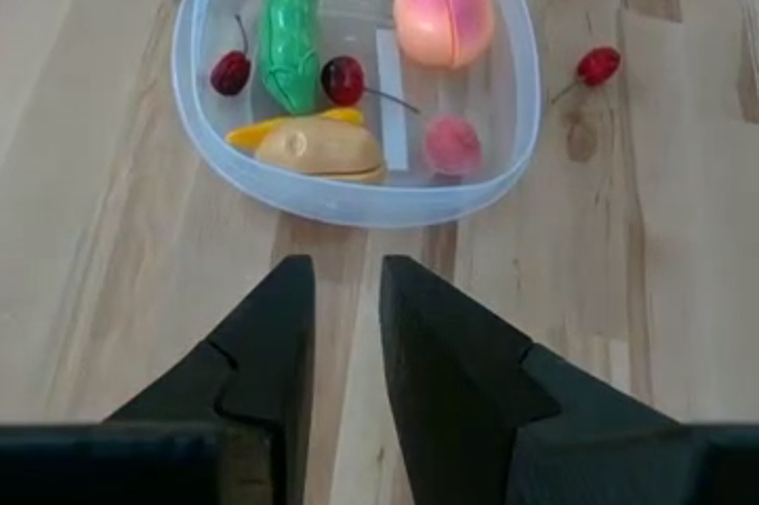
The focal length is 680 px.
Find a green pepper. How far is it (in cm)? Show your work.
Location: (289, 28)
Edges: (259, 39), (316, 39)
Size in the image = 316 − 259 = 57 px
Physical size ≈ 2.8 cm
Depth = focal length × physical size ÷ size in the image = 680 × 2.8 ÷ 57 = 33.4 cm
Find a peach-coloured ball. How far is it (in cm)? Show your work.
Location: (444, 1)
Edges: (396, 17), (495, 17)
Size in the image = 495 − 396 = 99 px
Physical size ≈ 5.0 cm
Depth = focal length × physical size ÷ size in the image = 680 × 5.0 ÷ 99 = 34.3 cm
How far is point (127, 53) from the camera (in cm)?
35.5
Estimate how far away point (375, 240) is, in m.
0.327
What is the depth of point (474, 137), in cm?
33.7
